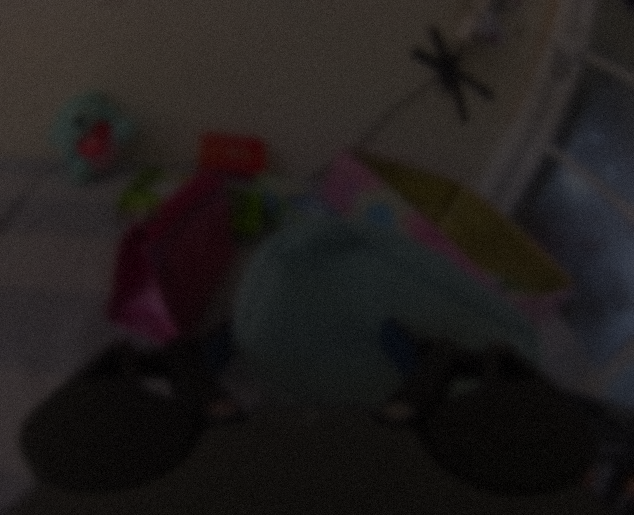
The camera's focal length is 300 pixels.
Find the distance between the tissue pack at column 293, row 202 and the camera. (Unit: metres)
0.238 m
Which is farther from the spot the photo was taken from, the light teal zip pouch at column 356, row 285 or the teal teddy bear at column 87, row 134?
The teal teddy bear
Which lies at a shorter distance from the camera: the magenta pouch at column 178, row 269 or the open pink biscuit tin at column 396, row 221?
The magenta pouch
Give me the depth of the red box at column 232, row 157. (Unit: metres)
0.333 m
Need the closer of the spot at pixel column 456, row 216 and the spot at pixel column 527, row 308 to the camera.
The spot at pixel column 527, row 308
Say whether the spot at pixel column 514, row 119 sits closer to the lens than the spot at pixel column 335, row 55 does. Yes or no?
No
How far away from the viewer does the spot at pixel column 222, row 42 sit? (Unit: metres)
0.265 m
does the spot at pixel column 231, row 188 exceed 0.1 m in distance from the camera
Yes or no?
Yes
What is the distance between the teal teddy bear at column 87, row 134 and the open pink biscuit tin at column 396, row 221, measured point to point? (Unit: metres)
0.325 m
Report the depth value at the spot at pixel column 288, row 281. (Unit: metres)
0.130 m
